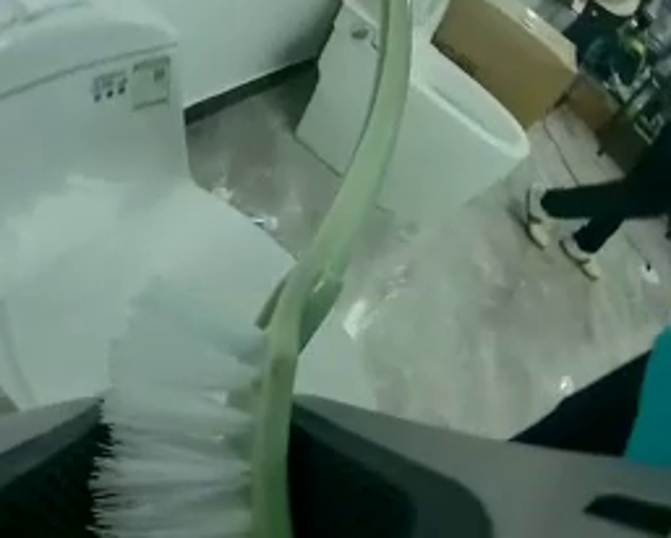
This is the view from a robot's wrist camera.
Q: farther from camera: the spot at pixel (197, 61) or the spot at pixel (471, 197)? Use a full sentence.
A: Comparing the spot at pixel (471, 197) and the spot at pixel (197, 61), the more distant object is the spot at pixel (471, 197).
Q: Assess if the spot at pixel (131, 77) is at a larger distance from the camera than the spot at pixel (351, 95).
A: no
Q: What's the depth of the spot at pixel (251, 296) in this frame? Roughly is fine. Use a full sentence.
A: Measured from the camera, the spot at pixel (251, 296) is 478 mm away.
Q: When you look at this photo, can you tell me which of the two, the spot at pixel (50, 66) or the spot at pixel (479, 265), is positioned farther away from the camera that took it? Use a full sentence.
A: Between the spot at pixel (479, 265) and the spot at pixel (50, 66), the one that lies farther from the camera is the spot at pixel (479, 265).
Q: What is the true 3D distance from the spot at pixel (131, 77) to the spot at pixel (351, 95)? Roughly is fine. Use a full sentence.
A: As the crow flies, the spot at pixel (131, 77) to the spot at pixel (351, 95) is 859 mm.
